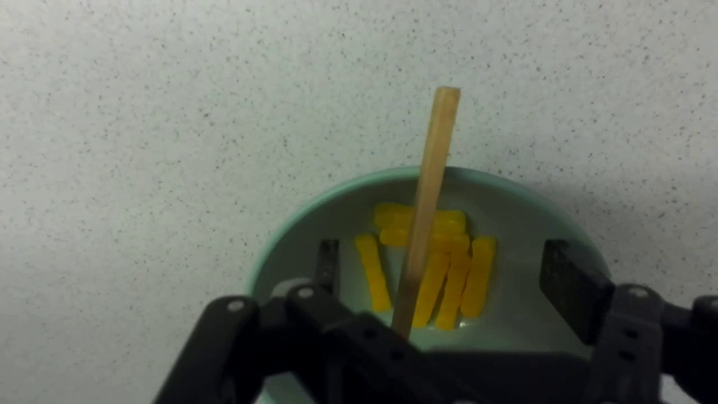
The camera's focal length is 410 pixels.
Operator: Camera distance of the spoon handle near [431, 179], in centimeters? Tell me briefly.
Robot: In camera coordinates, the spoon handle near [431, 179] has a depth of 14.2 cm.
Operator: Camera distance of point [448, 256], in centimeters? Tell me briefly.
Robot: In camera coordinates, point [448, 256] has a depth of 23.2 cm.
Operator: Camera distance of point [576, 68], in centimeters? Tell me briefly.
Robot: In camera coordinates, point [576, 68] has a depth of 21.5 cm.
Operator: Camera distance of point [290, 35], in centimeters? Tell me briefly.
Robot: In camera coordinates, point [290, 35] has a depth of 22.1 cm.
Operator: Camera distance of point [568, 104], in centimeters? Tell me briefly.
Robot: In camera coordinates, point [568, 104] has a depth of 22.1 cm.
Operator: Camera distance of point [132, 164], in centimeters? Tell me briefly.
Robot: In camera coordinates, point [132, 164] has a depth of 25.5 cm.
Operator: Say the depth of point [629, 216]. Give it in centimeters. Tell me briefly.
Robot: The range from the camera to point [629, 216] is 23.9 cm.
